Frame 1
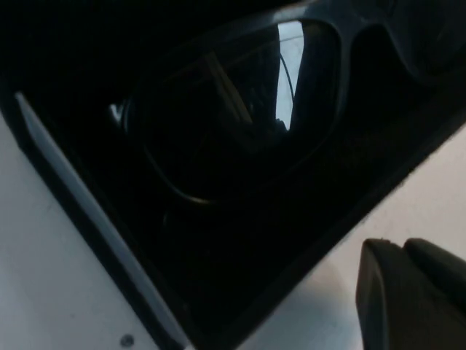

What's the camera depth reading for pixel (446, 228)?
0.108 metres
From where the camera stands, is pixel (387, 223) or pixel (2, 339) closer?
pixel (2, 339)
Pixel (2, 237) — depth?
0.089 metres
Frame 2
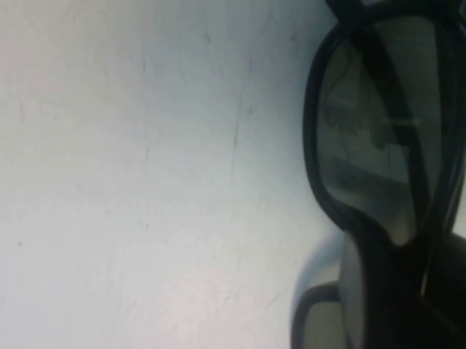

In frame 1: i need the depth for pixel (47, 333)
0.086 metres
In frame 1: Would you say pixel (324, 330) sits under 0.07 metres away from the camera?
no
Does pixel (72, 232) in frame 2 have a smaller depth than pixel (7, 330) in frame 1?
no
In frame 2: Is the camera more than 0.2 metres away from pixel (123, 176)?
no
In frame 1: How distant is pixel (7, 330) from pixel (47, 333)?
0.008 metres
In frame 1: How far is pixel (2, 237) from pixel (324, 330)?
0.070 metres
